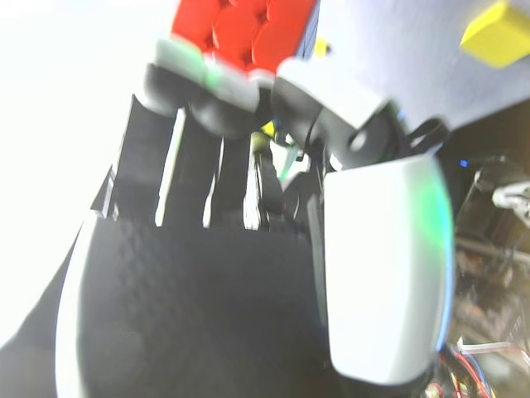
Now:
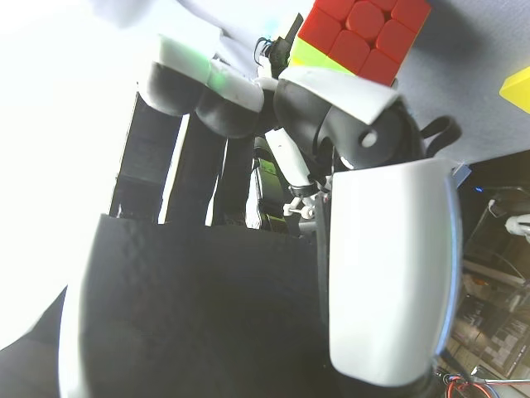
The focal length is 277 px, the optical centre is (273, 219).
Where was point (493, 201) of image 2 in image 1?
[478, 174]
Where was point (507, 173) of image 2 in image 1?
[489, 143]
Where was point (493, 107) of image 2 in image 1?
[458, 63]
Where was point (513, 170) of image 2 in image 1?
[496, 139]
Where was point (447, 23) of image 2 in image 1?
out of view
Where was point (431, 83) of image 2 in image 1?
[392, 42]
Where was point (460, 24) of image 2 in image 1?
out of view
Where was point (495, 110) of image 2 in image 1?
[461, 66]
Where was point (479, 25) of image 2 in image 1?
out of view
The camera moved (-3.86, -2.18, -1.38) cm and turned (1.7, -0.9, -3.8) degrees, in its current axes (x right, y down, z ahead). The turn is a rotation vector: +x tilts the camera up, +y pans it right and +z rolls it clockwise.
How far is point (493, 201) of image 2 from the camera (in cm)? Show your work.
In image 1: (478, 174)
Lens distortion: too large to triangulate
Depth by eye: about 113.5 cm
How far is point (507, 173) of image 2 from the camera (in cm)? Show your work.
In image 1: (489, 143)
Lens distortion: too large to triangulate
Depth by eye: about 88.4 cm
